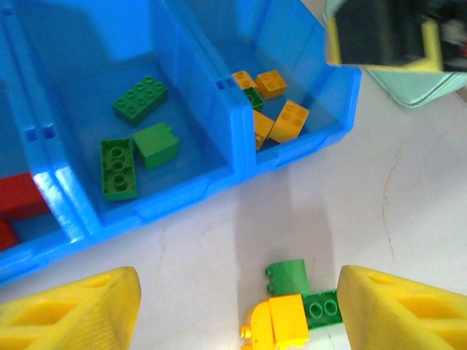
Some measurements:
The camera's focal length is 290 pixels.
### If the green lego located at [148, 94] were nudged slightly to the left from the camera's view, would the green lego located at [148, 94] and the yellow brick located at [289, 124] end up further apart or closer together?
further apart

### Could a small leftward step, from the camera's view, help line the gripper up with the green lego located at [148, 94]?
yes

